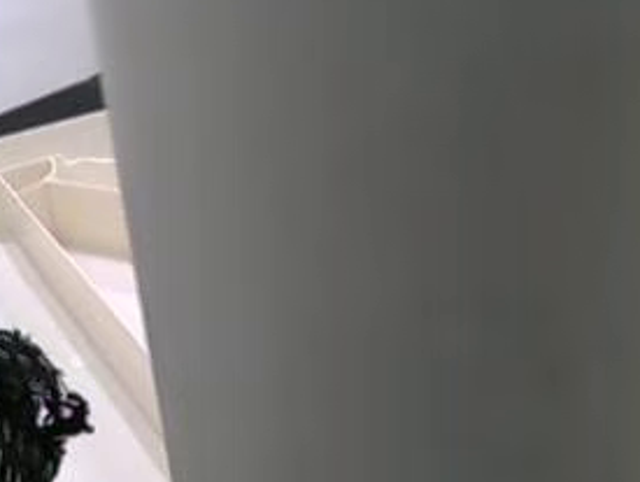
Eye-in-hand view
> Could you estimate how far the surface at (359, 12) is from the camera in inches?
1.9 in from the camera.
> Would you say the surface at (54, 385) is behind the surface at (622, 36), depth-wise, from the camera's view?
yes
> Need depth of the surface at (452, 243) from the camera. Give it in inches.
Estimated at 2.0 in.
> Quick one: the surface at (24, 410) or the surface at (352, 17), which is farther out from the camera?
The surface at (24, 410), by depth.
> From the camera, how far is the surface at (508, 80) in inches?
It's roughly 1.9 in from the lens.
